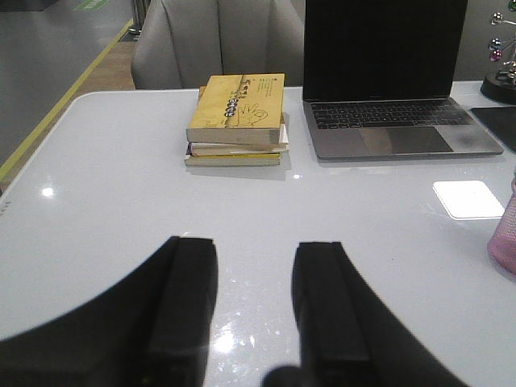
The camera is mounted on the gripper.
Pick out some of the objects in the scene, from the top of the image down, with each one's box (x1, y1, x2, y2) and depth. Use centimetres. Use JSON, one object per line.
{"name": "gray laptop", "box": [303, 0, 503, 159], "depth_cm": 78.7}
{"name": "gray chair", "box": [131, 0, 304, 89], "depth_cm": 107.3}
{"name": "decorative ball ornament", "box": [491, 12, 503, 25], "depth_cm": 75.9}
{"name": "decorative ball ornament", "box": [488, 38, 503, 51], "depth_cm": 76.5}
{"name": "decorative ball ornament", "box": [489, 49, 502, 62], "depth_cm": 80.0}
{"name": "yellow book", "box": [186, 73, 285, 144], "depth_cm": 65.7}
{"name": "yellow book", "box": [185, 150, 281, 167], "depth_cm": 62.9}

